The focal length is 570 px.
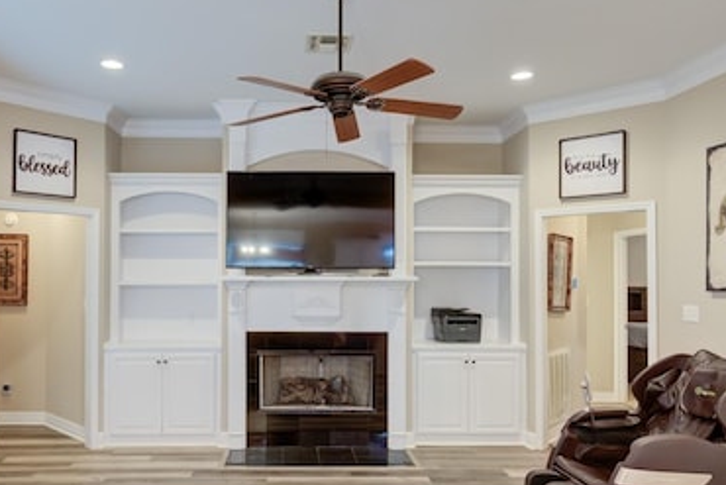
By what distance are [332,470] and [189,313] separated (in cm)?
190

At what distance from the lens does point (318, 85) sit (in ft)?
9.28

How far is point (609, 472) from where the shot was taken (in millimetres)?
3188

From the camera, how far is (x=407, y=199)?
499 cm

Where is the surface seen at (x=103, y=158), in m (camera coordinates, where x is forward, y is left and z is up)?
(4.60, 2.20, 0.71)

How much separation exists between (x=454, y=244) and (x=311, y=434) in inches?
85.1

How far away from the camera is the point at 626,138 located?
15.7 feet

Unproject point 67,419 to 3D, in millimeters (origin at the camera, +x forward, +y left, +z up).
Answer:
(4963, 2774, -1661)

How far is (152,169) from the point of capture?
5.12m

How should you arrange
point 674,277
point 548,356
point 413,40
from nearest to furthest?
point 413,40
point 674,277
point 548,356

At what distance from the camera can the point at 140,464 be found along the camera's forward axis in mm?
4173

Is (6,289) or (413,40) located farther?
(6,289)

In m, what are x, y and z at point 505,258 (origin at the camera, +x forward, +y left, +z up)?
(5.40, -1.26, -0.16)

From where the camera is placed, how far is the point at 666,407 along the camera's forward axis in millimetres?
3381

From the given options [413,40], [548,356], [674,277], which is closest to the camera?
[413,40]

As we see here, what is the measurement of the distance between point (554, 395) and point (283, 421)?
2.56 m

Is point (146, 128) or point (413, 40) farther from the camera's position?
point (146, 128)

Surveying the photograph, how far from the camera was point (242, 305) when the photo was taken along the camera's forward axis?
4.71 meters

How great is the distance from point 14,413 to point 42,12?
13.2 ft

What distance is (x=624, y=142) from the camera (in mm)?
4776

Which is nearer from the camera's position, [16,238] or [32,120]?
[32,120]

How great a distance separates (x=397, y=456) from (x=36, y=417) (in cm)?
353

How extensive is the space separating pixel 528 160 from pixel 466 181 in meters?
0.54
